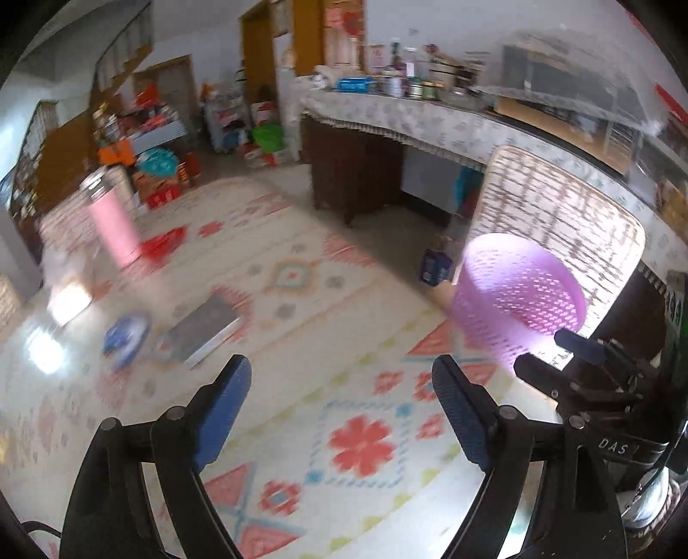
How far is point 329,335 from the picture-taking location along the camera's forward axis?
0.272 meters

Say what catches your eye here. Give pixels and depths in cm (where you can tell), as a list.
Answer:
- red packet (166, 247): 38.6 cm
- small blue carton (434, 269): 123.9 cm
- patterned cushioned seat (559, 202): 39.0 cm
- purple mesh trash basket (516, 301)
- long counter (430, 125): 83.7 cm
- grey flat box (207, 327): 25.8 cm

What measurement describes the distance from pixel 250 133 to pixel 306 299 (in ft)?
12.502

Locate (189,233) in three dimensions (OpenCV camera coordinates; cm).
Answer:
(-28.4, -9.7, 42.4)

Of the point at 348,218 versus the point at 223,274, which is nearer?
the point at 223,274

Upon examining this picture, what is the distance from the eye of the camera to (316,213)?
1864 millimetres

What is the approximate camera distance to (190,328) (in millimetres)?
256

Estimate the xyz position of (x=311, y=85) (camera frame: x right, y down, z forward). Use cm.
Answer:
(-18.7, -122.3, 126.5)

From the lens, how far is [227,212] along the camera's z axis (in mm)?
467

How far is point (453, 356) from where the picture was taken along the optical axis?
0.246 m

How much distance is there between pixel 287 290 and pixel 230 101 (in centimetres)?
394.7

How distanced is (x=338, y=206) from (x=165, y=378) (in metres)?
1.585

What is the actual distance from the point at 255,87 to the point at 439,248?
3434mm

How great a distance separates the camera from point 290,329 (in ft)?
0.910

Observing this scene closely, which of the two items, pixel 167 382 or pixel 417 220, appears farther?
pixel 417 220

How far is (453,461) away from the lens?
173mm

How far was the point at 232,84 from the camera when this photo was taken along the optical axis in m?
2.759

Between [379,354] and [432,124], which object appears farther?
[432,124]
